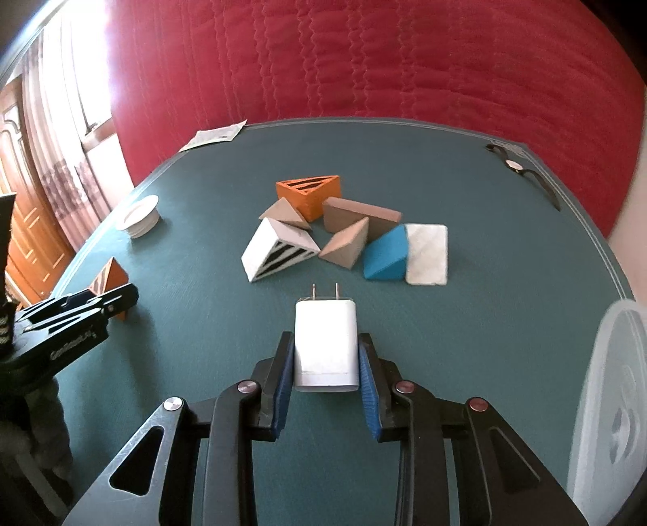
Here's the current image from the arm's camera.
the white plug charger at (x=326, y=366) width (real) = 0.03 m
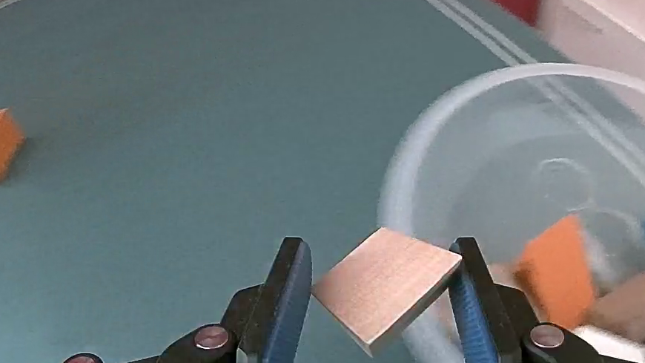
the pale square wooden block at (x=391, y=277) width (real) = 0.03 m
